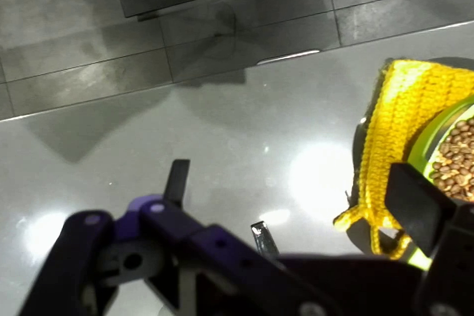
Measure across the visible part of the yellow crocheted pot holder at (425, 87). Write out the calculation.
Physical size: about 18.7 cm
Opposite edges: (354, 222), (453, 68)
Size in the image = sqrt((453 - 354)^2 + (222 - 68)^2) = 183 px
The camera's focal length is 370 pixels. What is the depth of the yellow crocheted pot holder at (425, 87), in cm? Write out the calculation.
Distance = focal length * physical size / size in the image = 370 * 18.7 / 183 = 37.8 cm
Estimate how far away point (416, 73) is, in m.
0.365
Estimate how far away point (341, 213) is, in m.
0.403
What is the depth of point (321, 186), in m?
0.402
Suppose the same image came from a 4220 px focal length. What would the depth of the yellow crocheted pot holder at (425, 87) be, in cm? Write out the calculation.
Distance = focal length * physical size / size in the image = 4220 * 18.7 / 183 = 431.2 cm
